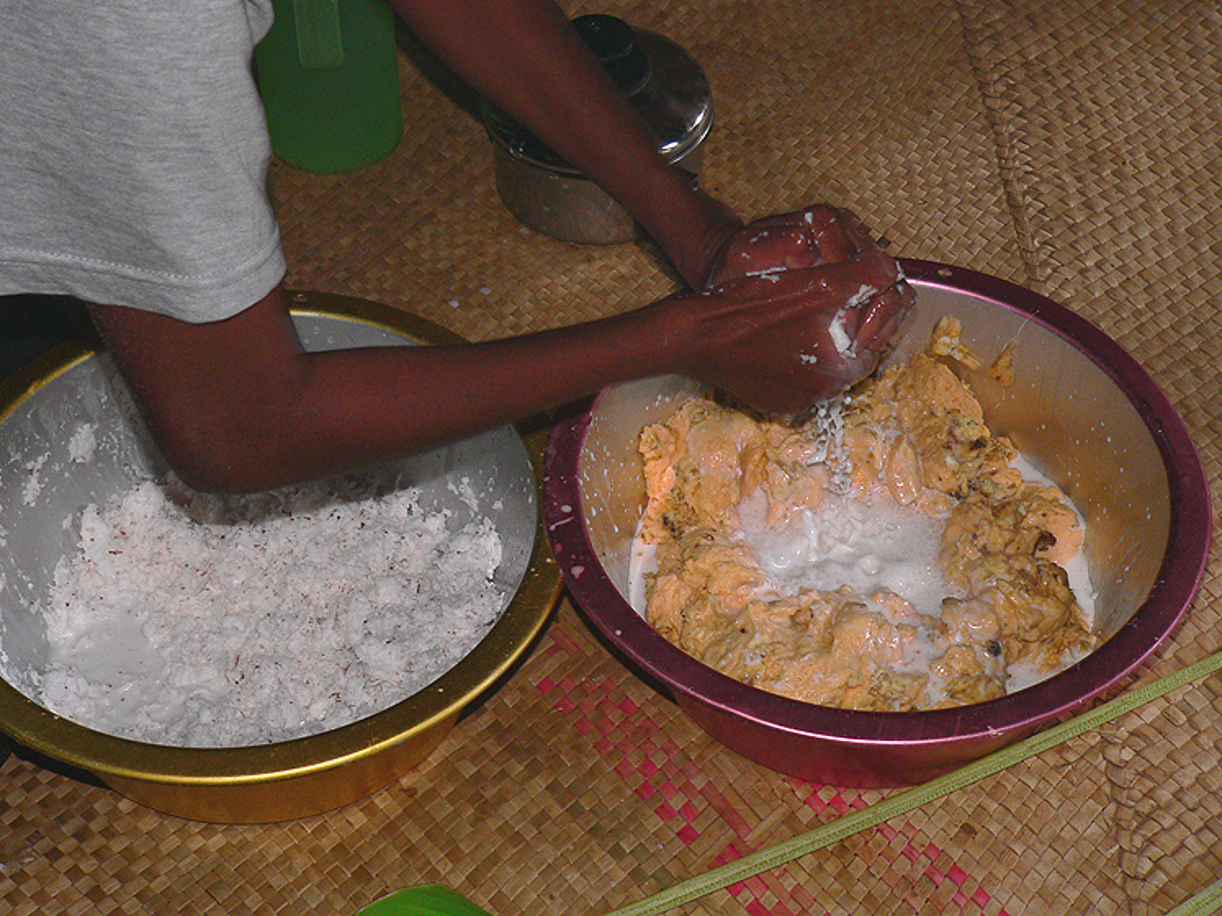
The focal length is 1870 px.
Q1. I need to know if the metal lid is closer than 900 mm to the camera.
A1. No

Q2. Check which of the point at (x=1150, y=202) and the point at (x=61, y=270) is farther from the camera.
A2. point at (x=1150, y=202)

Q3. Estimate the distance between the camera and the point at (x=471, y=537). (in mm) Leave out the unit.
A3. 1175

